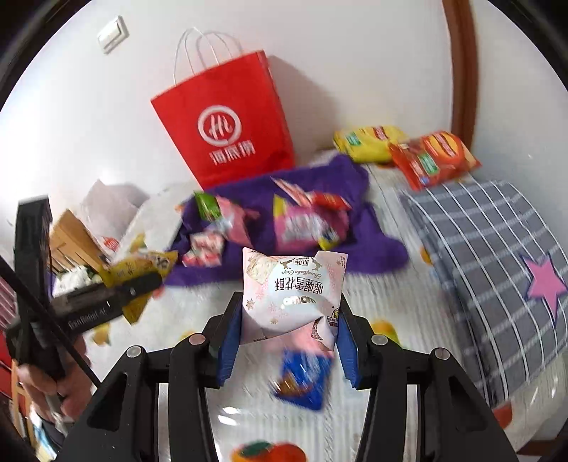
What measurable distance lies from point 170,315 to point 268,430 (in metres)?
0.23

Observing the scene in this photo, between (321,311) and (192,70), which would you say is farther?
(192,70)

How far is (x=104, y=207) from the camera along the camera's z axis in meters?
0.49

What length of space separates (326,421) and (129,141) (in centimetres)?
74.8

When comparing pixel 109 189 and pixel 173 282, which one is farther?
pixel 109 189

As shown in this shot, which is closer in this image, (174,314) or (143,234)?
(174,314)

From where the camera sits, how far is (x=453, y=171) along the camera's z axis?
31.0cm

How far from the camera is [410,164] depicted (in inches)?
12.91

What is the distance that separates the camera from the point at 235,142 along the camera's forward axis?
0.39 meters

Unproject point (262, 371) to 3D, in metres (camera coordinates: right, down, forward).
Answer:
(-0.029, 0.146, 0.216)

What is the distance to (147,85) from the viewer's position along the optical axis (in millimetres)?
346

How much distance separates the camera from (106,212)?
1.631 ft

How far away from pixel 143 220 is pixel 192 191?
16.9 cm

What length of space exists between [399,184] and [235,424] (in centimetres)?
44.6

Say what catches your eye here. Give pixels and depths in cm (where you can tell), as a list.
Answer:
- red bag [433, 156]: 31.4 cm
- pale pink snack packet [291, 291]: 9.3 cm
- purple towel [373, 245]: 24.8 cm
- folded grey checked cloth [497, 256]
- blue packet [302, 380]: 18.4 cm
- yellow bag [369, 142]: 39.7 cm

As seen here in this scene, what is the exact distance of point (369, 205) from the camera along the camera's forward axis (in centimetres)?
29.2

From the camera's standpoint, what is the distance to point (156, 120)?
0.43m

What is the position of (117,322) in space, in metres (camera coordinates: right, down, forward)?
(-0.334, 0.156, 0.309)
